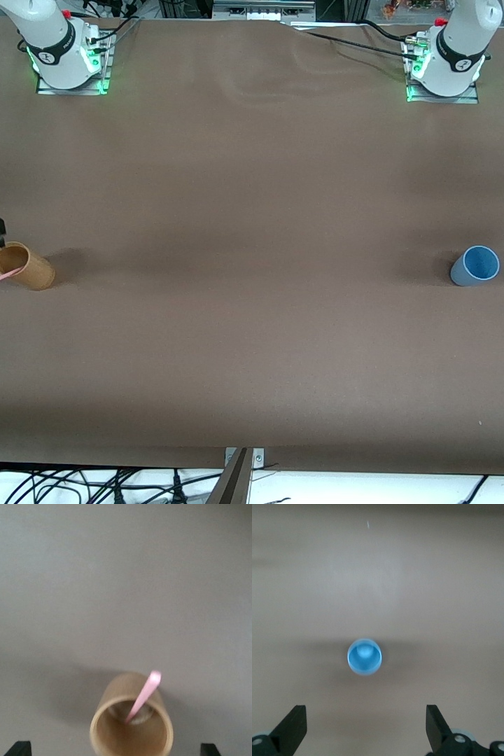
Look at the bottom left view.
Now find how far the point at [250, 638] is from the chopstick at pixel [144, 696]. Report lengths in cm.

Roughly 23cm in a straight line.

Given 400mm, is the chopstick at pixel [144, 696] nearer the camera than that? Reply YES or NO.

YES.

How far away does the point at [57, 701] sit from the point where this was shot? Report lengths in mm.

I'd estimate 407mm.

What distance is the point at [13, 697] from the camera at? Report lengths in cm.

41cm.

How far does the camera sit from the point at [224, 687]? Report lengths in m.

Looks like 0.40m.

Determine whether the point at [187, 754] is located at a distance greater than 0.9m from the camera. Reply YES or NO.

NO.

